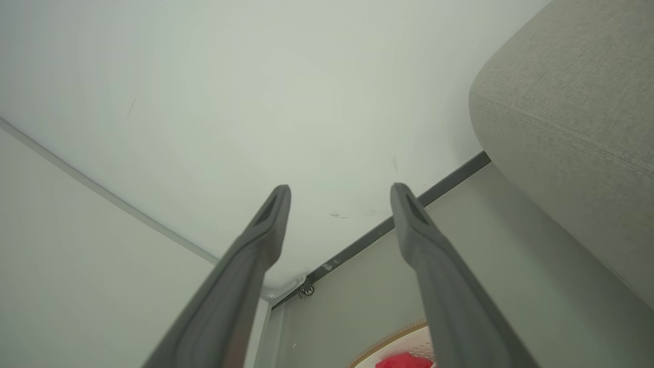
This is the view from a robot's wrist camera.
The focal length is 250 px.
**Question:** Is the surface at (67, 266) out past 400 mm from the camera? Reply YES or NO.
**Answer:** YES.

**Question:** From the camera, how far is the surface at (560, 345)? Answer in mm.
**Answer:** It's roughly 429 mm from the lens.

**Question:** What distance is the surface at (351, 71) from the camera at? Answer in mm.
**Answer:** Looks like 657 mm.

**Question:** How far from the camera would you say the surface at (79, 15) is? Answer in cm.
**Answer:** I'd say 59.8 cm.

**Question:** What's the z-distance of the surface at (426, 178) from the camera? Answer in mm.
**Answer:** Somewhere near 831 mm.

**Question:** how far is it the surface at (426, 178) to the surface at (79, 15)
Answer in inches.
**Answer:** Roughly 41.4 in.

